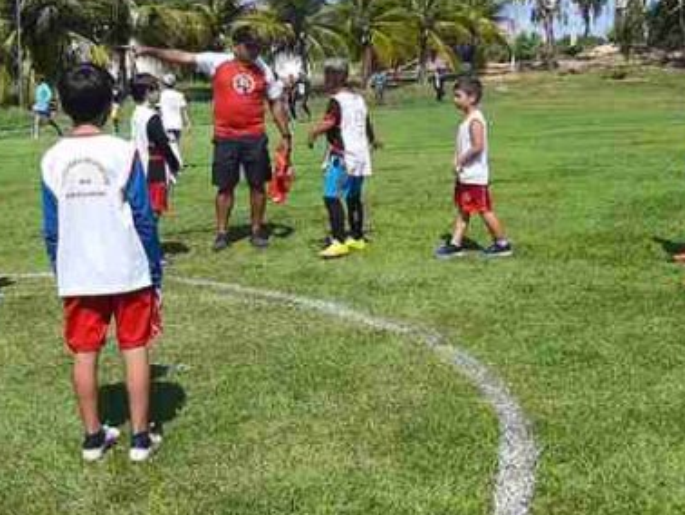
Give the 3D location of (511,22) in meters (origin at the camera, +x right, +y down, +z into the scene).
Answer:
(9.56, -13.27, 55.68)

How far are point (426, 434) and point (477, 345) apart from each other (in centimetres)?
151

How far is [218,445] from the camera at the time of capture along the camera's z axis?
15.2 feet

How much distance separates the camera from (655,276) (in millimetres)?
7825

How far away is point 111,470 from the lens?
4.39 metres

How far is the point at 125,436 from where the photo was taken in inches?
189

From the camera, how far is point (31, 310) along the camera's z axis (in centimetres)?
738

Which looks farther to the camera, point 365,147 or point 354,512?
point 365,147

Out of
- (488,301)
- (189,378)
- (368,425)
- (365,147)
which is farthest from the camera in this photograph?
(365,147)

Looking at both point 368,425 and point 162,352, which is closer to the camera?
point 368,425

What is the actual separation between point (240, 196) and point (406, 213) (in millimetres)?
3171

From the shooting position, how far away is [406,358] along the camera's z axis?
5884 millimetres

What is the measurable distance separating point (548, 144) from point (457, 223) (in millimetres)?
11704

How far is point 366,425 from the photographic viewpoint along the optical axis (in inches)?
189

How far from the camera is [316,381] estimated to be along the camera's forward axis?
5489 millimetres

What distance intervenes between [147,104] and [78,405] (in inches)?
172

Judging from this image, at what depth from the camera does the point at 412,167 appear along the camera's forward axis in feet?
53.6

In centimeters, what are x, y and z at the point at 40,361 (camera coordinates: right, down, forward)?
(-186, 64, 608)

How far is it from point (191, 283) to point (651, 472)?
483 centimetres

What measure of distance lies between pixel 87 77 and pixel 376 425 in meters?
2.11

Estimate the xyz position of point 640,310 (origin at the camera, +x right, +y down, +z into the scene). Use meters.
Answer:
(2.02, 0.36, 6.78)

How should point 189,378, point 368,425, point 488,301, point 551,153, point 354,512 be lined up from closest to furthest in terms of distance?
point 354,512 → point 368,425 → point 189,378 → point 488,301 → point 551,153
